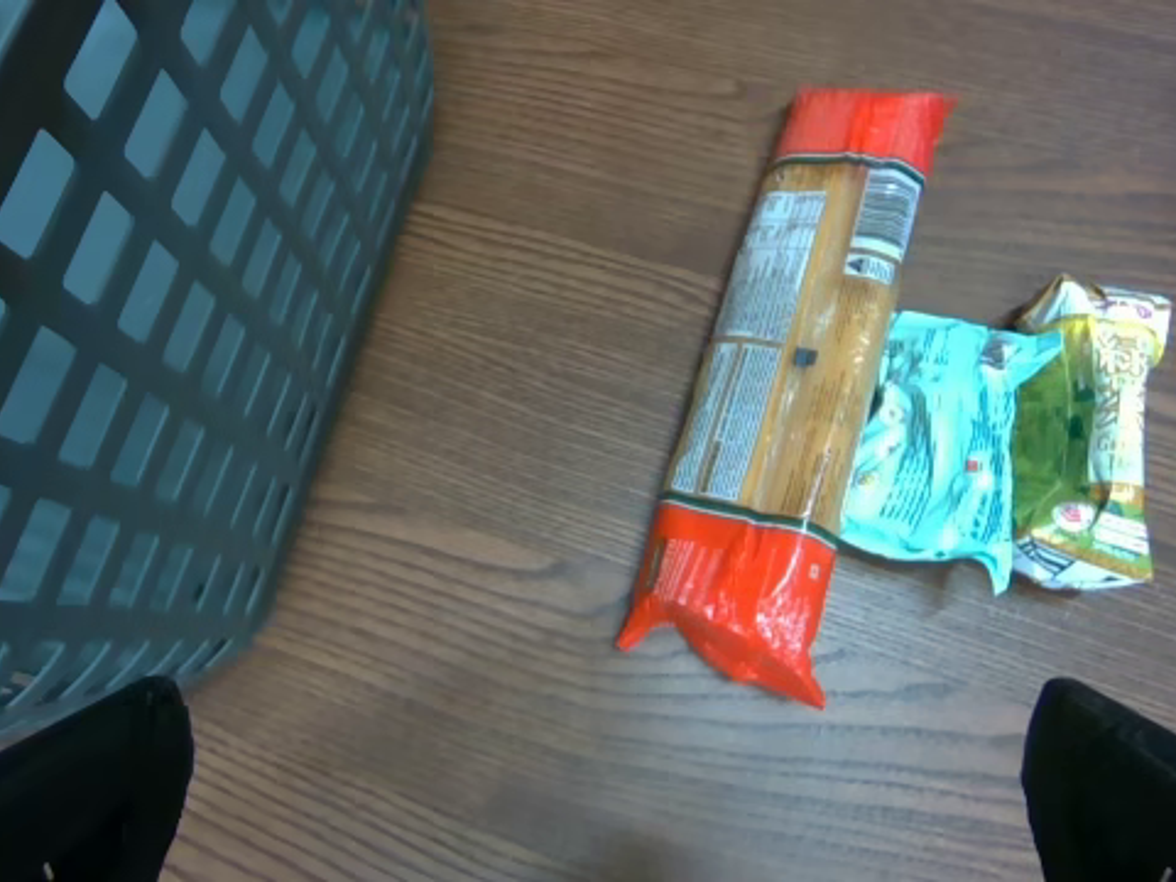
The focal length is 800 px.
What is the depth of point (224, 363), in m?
0.263
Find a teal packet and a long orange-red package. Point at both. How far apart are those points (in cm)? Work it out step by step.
Teal packet: at (924, 505), depth ≈ 33.9 cm
Long orange-red package: at (741, 552), depth ≈ 33.0 cm
Offset across the image ≈ 8.2 cm
Depth offset = 33.9 - 33.0 = 0.9 cm
Total distance = sqrt(offset across the image^2 + depth offset^2) = sqrt(8.2^2 + 0.9^2) = 8.2 cm
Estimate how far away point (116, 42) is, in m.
0.176
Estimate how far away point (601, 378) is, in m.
0.395
